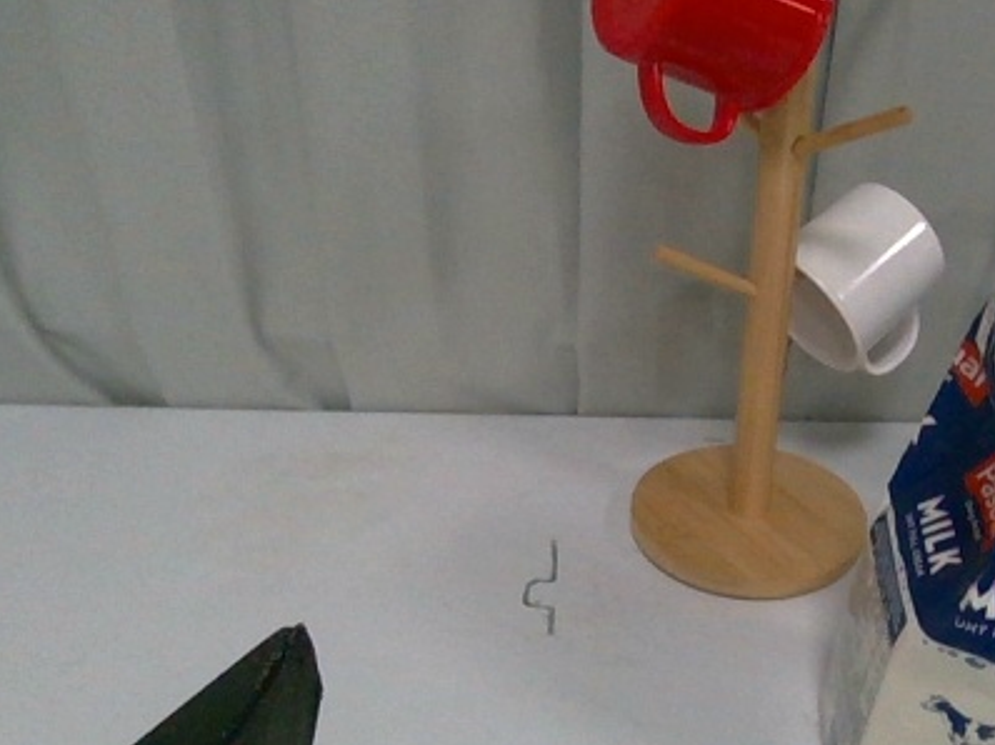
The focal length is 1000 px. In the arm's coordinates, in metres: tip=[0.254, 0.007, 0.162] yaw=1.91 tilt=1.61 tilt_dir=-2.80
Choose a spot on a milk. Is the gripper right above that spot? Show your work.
Milk: pixel (976, 591)
Spot straight below the gripper: below the image
Gap right in the image ≈ 0.105 m
Gap up in the image ≈ 0.165 m
Image right, in the arm's axes = (cos(yaw), sin(yaw)) = (cos(1.91), sin(1.91)) = (-0.333, 0.943)
Image up, in the arm's axes = (-sin(yaw), cos(yaw)) = (-0.943, -0.333)
Move = gap right × image right + gap up × image up = 0.105 × (-0.333, 0.943) + 0.165 × (-0.943, -0.333) = (-0.191, 0.044) m
New position = tip + move = (0.254, 0.007) + (-0.191, 0.044) = (0.063, 0.051) m
Distance to move = √((-0.191)² + 0.044²) = 0.196 m
Lined up (within 0.02 m)? 0.196 ≥ 0.02, so no
